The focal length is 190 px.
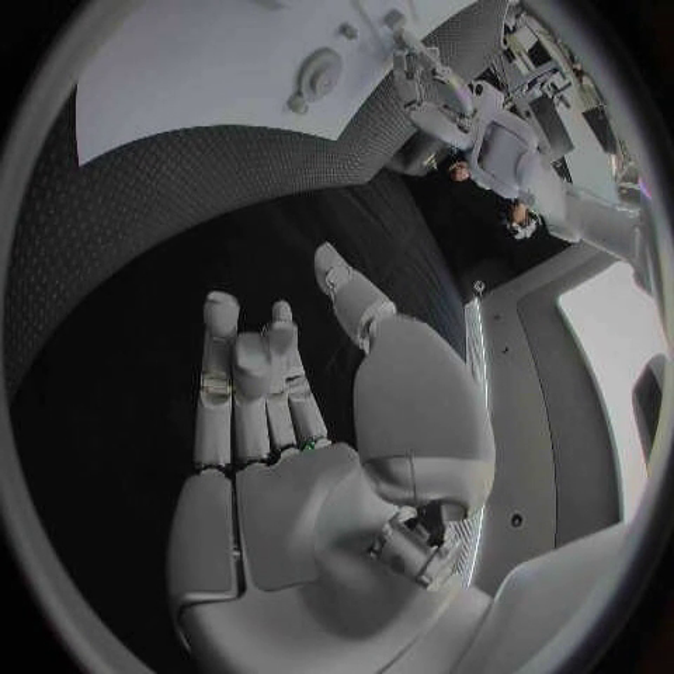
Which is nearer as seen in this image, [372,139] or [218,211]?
[218,211]

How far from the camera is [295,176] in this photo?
0.33 metres

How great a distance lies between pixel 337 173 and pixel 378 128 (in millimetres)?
150

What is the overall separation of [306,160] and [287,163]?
0.06 metres

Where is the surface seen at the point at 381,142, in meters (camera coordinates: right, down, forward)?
(0.146, -0.460, 0.437)

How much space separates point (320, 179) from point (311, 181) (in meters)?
0.04

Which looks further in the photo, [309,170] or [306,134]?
[309,170]

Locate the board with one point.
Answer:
[212, 72]

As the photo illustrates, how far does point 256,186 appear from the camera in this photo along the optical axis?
0.27 metres

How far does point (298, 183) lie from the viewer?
364mm

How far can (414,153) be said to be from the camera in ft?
3.61

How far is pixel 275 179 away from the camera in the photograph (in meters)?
0.29

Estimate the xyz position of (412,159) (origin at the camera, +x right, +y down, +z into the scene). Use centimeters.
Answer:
(62.1, -109.9, 114.3)

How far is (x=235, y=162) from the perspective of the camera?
0.628 feet

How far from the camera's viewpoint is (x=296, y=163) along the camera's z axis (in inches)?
11.69

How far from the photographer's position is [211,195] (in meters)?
0.20

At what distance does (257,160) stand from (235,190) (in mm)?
50

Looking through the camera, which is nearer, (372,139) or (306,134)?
(306,134)
